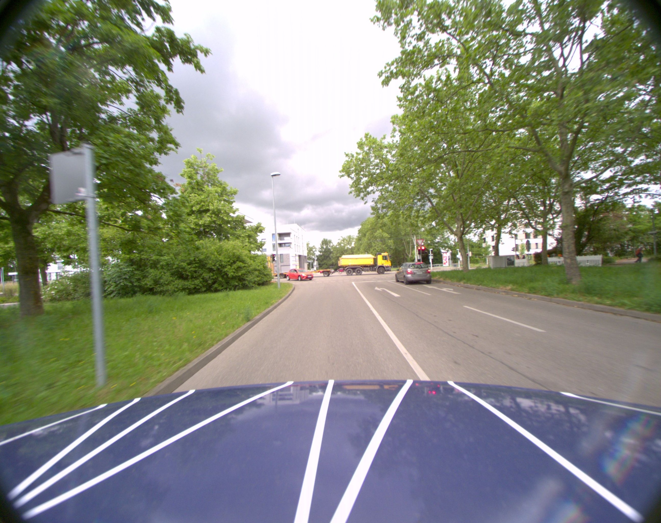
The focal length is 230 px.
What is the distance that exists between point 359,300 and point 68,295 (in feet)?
58.1

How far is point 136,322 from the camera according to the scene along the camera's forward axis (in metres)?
6.59

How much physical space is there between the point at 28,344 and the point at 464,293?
14623mm

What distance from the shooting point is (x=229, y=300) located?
34.7ft

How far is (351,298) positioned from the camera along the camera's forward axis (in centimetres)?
1147

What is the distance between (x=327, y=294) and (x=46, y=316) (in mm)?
10809

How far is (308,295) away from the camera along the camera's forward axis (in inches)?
538

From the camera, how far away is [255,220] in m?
79.6

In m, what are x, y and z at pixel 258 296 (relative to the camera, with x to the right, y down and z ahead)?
(-3.80, 1.67, 11.99)

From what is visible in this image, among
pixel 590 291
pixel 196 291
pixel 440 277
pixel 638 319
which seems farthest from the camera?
pixel 440 277

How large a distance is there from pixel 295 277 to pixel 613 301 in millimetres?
24763

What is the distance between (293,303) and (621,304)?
10.6 meters

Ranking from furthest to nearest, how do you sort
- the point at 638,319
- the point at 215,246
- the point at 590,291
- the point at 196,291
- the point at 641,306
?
the point at 215,246 > the point at 196,291 > the point at 590,291 > the point at 641,306 > the point at 638,319

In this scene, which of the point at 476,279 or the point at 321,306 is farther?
the point at 476,279

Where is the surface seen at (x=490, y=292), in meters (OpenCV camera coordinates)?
(7.56, 1.36, 11.06)

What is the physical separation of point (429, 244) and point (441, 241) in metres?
5.24

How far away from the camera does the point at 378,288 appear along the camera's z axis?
15.5 meters

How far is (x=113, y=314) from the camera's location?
26.1 ft

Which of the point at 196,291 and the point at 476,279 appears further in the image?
the point at 196,291

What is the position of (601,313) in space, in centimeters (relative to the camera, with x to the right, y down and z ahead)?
(735, 135, 632)

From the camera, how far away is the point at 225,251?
15.9 metres

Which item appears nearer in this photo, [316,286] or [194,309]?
[194,309]

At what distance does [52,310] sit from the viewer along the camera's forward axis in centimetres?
851
